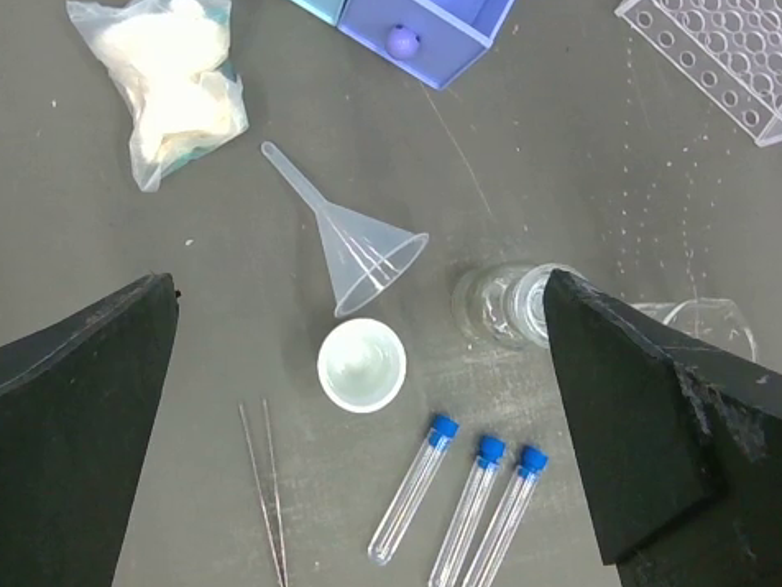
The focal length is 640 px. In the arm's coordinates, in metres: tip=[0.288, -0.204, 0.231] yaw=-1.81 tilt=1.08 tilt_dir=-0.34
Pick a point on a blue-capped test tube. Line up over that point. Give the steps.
Blue-capped test tube: pixel (416, 484)
Going straight down, the gripper lands at: (292, 315)
Error right in the picture ~ 0.070 m
Error up in the picture ~ -0.092 m
Picture right, in the arm's axes = (cos(yaw), sin(yaw)) = (cos(-1.81), sin(-1.81)) = (-0.237, -0.972)
Picture up, in the arm's axes = (-sin(yaw), cos(yaw)) = (0.972, -0.237)
Move = error right * picture right + error up * picture up = 0.070 * (-0.237, -0.972) + (-0.092) * (0.972, -0.237) = (-0.106, -0.046) m
Goal = tip + move = (0.288, -0.204) + (-0.106, -0.046) = (0.182, -0.250) m
Length of the move = sqrt((-0.106)**2 + (-0.046)**2) = 0.116 m
Lined up already (within 0.02 m)? 0.116 >= 0.02, so no
